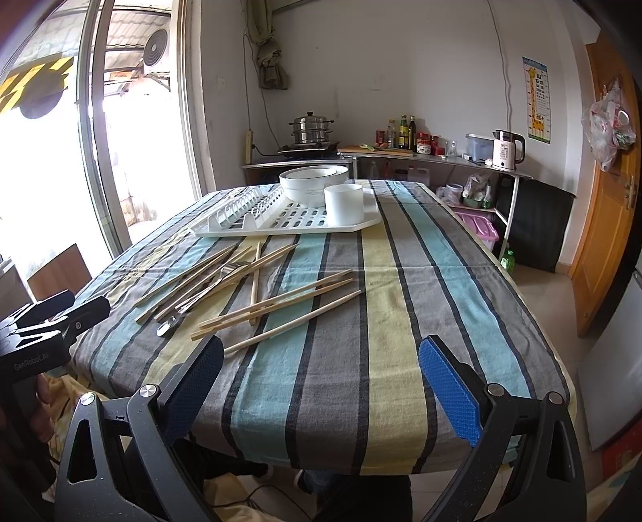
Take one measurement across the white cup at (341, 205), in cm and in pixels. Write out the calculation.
Physical size ~ 6.4 cm
Edge pixels: (326, 207), (363, 203)
Apparent size = sqrt((363 - 326)**2 + (207 - 203)**2) = 37 px
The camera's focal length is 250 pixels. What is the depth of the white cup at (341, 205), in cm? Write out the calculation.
Distance from the camera = focal length * physical size / apparent size = 250 * 6.4 / 37 = 43.2 cm
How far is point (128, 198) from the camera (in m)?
2.839
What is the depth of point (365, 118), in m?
1.524
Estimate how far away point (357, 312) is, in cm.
25.2
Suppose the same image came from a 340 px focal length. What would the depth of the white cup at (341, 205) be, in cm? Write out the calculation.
Distance from the camera = focal length * physical size / apparent size = 340 * 6.4 / 37 = 58.8 cm
